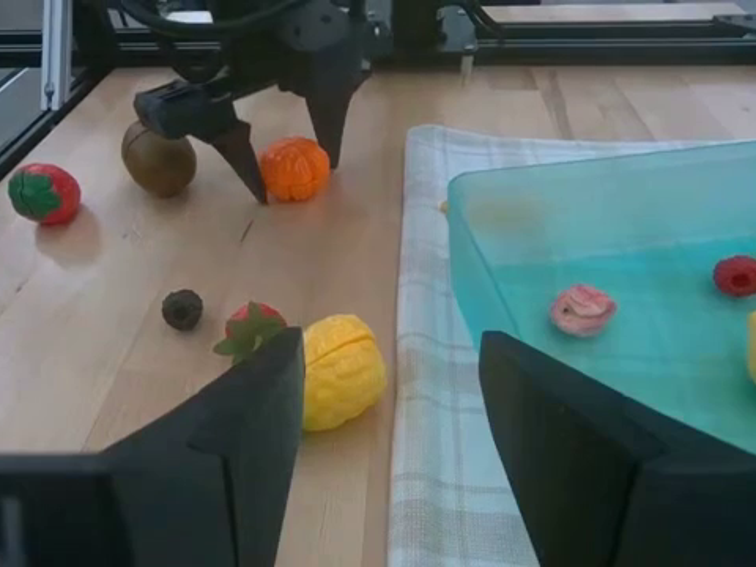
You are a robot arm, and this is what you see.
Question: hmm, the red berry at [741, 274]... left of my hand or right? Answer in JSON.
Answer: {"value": "right"}

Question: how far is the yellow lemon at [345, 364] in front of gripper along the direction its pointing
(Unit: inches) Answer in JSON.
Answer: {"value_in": 4.2}

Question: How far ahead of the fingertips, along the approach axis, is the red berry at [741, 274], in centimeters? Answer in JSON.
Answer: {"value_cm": 17.1}

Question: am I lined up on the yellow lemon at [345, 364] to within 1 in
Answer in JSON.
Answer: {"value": false}

